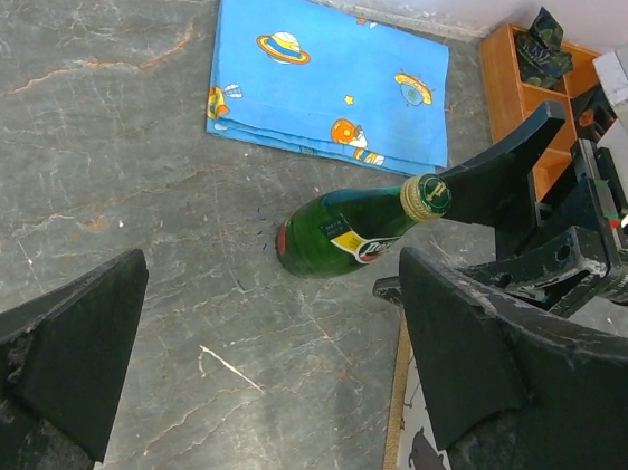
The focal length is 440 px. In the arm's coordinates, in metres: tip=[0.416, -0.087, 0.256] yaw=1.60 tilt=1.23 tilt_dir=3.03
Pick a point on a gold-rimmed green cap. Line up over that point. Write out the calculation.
Gold-rimmed green cap: at (425, 195)
Spot straight below the gripper: (169, 312)
Gap right in the image ≈ 0.115 m
Gap up in the image ≈ 0.054 m
Image right, in the arm's axes = (cos(yaw), sin(yaw)) = (cos(1.60), sin(1.60)) = (-0.029, 1.000)
Image up, in the arm's axes = (-sin(yaw), cos(yaw)) = (-1.000, -0.029)
Move = gap right × image right + gap up × image up = 0.115 × (-0.029, 1.000) + 0.054 × (-1.000, -0.029) = (-0.057, 0.113) m
Target = tip + move = (0.416, -0.087) + (-0.057, 0.113) = (0.359, 0.026) m
Distance to move = √((-0.057)² + 0.113²) = 0.127 m
Lined up before the move (within 0.02 m)? 0.127 ≥ 0.02, so no
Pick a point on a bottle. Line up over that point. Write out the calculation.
Bottle: at (343, 229)
Spot straight below the gripper: (169, 312)
Gap right in the image ≈ 0.101 m
Gap up in the image ≈ 0.050 m
Image right, in the arm's axes = (cos(yaw), sin(yaw)) = (cos(1.60), sin(1.60)) = (-0.029, 1.000)
Image up, in the arm's axes = (-sin(yaw), cos(yaw)) = (-1.000, -0.029)
Move = gap right × image right + gap up × image up = 0.101 × (-0.029, 1.000) + 0.050 × (-1.000, -0.029) = (-0.053, 0.100) m
Target = tip + move = (0.416, -0.087) + (-0.053, 0.100) = (0.363, 0.013) m
Distance to move = √((-0.053)² + 0.100²) = 0.113 m
Lined up before the move (within 0.02 m)? 0.113 ≥ 0.02, so no
